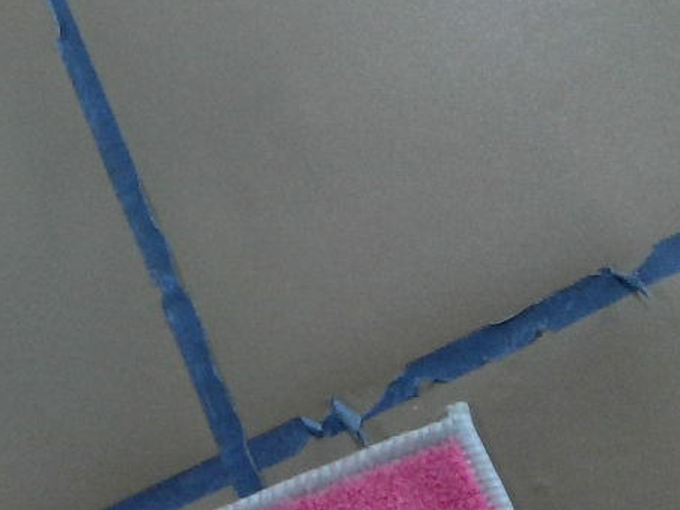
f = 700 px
<question>Let me know the depth of the surface at column 224, row 169. Give it in millimetres.</question>
<answer>236</answer>
<question>What is the depth value of the surface at column 149, row 492 in millimetres?</question>
<answer>228</answer>
<question>I want to know how far the surface at column 363, row 385 is from the camera. Give it in millimetres.</question>
<answer>215</answer>
